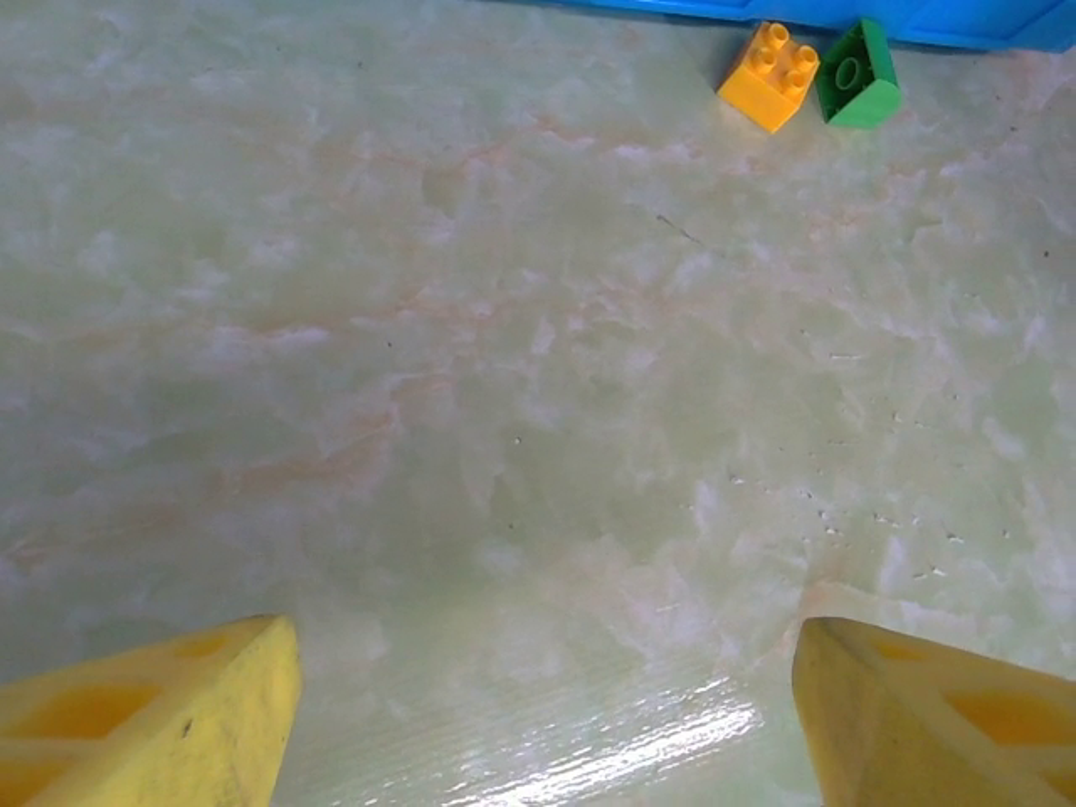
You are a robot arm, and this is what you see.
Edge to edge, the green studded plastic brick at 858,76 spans 3 cm.
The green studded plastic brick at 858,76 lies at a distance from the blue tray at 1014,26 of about 9 cm.
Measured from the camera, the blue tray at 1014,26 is 31 cm away.
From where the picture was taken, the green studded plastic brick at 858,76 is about 29 cm away.
